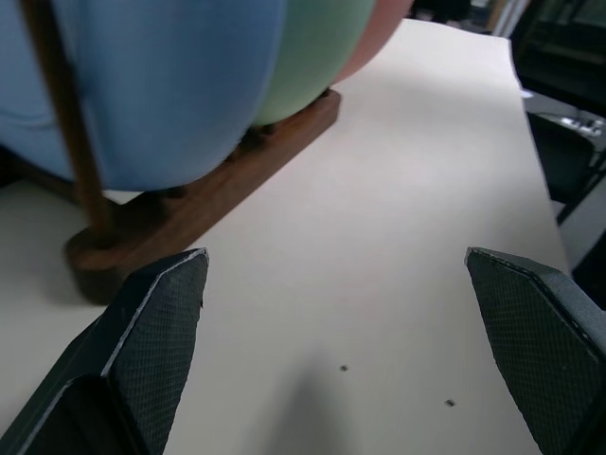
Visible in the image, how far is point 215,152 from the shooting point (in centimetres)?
12.5

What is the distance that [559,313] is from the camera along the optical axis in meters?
0.07

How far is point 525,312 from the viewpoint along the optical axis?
75 mm

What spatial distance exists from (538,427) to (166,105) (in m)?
0.11

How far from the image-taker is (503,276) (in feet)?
0.28

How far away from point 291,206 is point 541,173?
0.20 m

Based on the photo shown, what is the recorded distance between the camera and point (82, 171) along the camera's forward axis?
0.369 ft

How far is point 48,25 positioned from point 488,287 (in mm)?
121

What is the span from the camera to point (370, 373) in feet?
0.44

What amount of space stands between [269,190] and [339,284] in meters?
0.07

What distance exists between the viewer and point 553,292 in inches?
2.73

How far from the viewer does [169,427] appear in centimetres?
7.3

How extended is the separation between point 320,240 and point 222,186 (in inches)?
2.12

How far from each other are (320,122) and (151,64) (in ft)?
0.57

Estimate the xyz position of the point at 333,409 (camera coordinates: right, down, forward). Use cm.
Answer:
(1.0, 6.0, 12.2)

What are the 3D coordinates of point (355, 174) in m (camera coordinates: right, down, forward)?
(0.032, -0.034, 0.232)

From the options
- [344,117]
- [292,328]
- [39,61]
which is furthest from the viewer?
[344,117]

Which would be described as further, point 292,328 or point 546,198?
point 546,198

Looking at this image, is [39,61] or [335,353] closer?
[39,61]

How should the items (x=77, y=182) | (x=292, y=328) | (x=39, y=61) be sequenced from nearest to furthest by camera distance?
(x=39, y=61), (x=77, y=182), (x=292, y=328)

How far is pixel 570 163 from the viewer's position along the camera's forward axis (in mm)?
901

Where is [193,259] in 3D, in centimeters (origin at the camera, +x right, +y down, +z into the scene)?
(-2.7, 0.8, 9.3)

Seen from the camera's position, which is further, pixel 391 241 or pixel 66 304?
pixel 391 241
